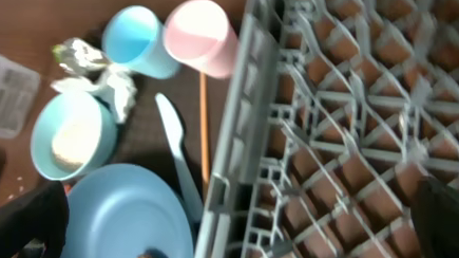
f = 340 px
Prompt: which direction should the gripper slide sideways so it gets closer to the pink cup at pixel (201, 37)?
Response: left

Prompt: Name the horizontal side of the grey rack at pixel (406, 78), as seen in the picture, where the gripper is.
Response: left

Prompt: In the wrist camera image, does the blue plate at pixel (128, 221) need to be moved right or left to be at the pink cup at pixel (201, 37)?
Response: right

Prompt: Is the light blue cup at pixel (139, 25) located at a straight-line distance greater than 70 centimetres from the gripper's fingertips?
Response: no

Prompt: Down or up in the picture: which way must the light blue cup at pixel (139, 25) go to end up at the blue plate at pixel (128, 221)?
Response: down

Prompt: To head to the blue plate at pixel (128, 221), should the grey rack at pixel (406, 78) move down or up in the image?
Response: down

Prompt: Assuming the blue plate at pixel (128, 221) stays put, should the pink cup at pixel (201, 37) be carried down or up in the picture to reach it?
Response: down

